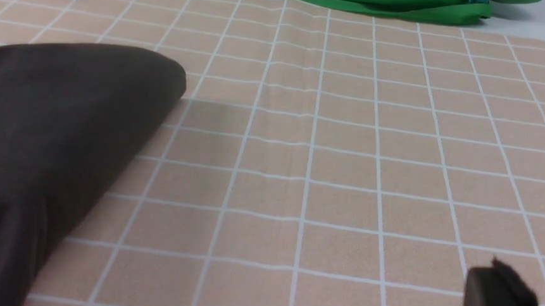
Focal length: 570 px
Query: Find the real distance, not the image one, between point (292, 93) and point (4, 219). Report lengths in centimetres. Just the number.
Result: 24.0
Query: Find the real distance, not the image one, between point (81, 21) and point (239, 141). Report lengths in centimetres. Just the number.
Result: 21.0
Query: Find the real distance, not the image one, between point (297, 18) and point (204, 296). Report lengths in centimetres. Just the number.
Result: 34.9
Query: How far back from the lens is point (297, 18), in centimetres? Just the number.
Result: 56.8
